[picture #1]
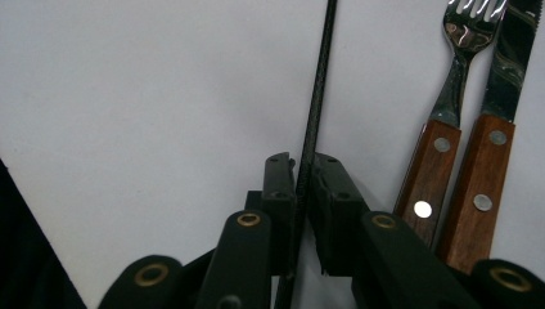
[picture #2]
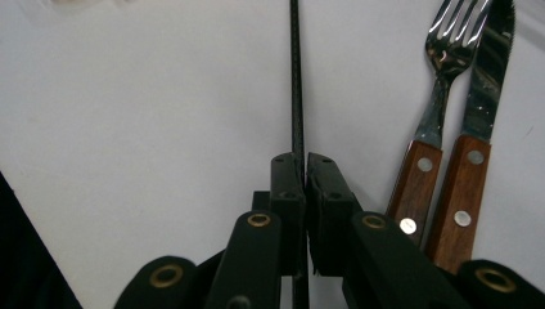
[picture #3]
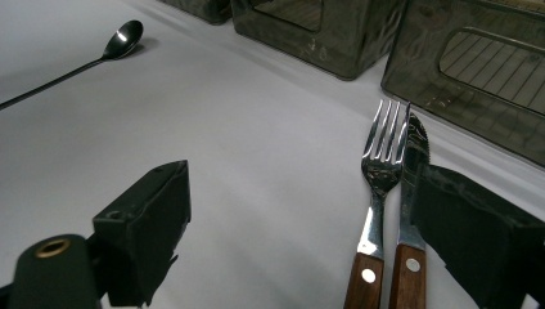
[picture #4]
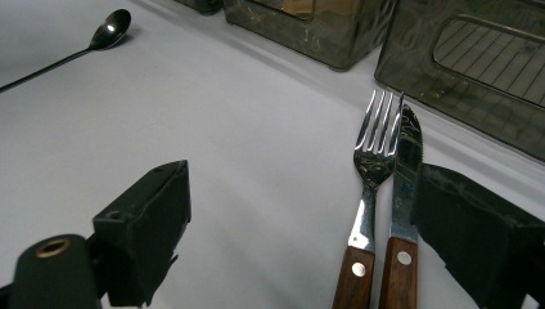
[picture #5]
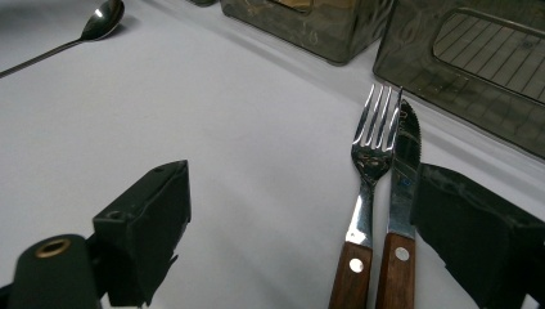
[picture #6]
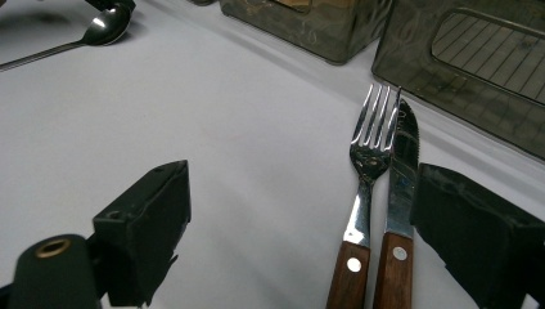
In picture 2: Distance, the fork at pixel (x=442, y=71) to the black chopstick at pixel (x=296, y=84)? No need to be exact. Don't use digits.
Seven centimetres
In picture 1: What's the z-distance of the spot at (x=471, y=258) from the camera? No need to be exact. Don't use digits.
Nine centimetres
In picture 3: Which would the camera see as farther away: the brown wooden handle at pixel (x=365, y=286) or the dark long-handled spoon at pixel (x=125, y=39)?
The dark long-handled spoon
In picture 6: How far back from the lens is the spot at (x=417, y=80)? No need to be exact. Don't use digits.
Nineteen centimetres
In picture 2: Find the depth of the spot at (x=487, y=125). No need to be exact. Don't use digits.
Twelve centimetres
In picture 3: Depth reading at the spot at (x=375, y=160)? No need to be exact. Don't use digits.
Seventeen centimetres
